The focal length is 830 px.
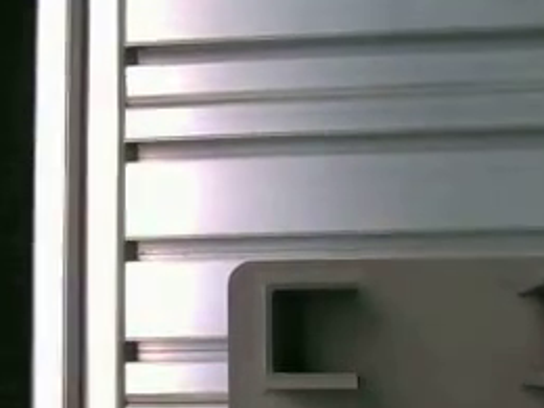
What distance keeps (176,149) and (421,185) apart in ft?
0.317

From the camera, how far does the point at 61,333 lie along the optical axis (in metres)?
0.312

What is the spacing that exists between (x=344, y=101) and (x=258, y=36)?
0.142ft

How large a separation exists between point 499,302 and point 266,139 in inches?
4.28

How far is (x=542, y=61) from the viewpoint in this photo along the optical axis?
32.9 cm

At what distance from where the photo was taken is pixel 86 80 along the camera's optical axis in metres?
0.341

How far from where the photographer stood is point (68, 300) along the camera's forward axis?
0.315 m

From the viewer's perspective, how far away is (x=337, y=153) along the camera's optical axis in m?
0.326

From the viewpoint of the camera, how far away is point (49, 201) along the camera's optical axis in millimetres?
325

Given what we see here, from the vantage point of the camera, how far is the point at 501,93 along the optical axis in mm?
328

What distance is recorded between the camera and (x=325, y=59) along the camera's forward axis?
13.08 inches

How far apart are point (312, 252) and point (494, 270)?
0.069m

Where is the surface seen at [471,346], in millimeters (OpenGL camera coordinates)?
(75, -54, -309)

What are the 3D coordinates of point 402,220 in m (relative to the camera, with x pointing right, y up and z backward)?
(0.050, -0.007, -0.320)

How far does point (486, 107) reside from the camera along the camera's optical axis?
1.073 feet

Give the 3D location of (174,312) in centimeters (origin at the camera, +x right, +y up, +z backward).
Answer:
(-3.8, -4.3, -32.0)

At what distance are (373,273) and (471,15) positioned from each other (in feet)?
0.356
